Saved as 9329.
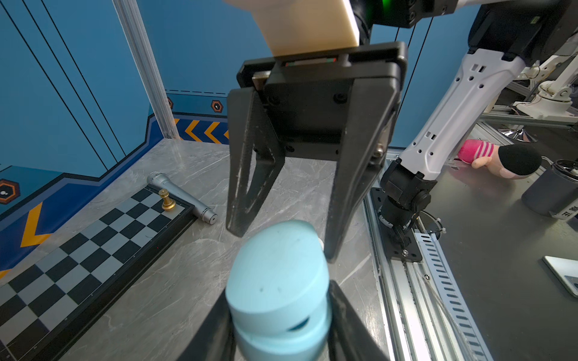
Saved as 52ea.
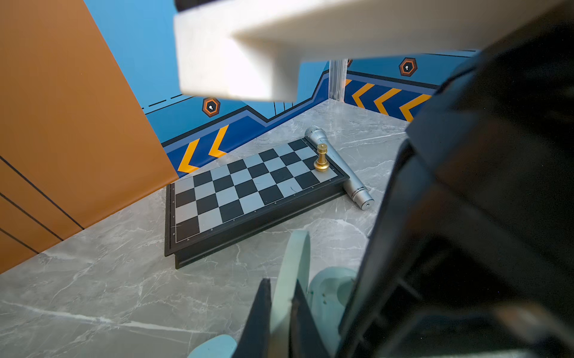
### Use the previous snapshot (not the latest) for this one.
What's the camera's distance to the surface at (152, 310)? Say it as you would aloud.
Fourteen inches.

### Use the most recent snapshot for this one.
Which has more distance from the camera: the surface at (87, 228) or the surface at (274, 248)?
The surface at (87, 228).

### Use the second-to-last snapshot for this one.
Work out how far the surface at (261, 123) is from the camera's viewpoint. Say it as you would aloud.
Five inches.

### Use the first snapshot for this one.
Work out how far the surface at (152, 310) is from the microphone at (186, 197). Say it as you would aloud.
Nine inches.

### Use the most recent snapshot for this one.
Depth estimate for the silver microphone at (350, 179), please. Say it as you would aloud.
Fourteen inches.

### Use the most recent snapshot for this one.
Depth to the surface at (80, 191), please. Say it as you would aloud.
Fifteen inches.

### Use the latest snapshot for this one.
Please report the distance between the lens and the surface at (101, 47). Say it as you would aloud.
Thirteen inches.

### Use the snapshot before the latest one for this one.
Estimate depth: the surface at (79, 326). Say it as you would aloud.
Twelve inches.

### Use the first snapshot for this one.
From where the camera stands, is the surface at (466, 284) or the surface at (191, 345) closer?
The surface at (191, 345).

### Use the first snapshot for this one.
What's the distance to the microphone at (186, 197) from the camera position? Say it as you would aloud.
Nineteen inches.

